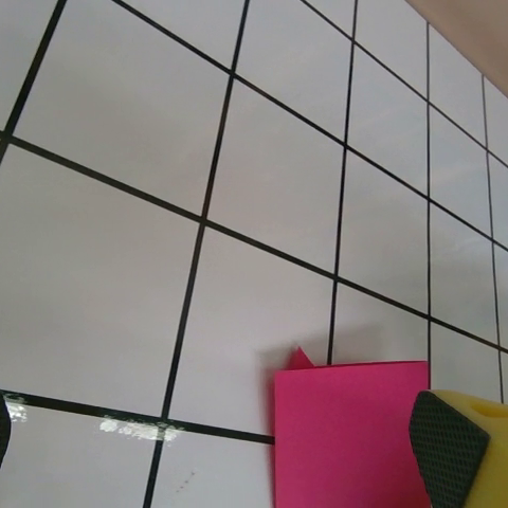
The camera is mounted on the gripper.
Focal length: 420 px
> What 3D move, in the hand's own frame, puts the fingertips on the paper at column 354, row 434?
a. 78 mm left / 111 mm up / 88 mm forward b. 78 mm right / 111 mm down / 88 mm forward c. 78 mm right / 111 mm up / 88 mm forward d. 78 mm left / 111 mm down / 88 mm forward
b. 78 mm right / 111 mm down / 88 mm forward
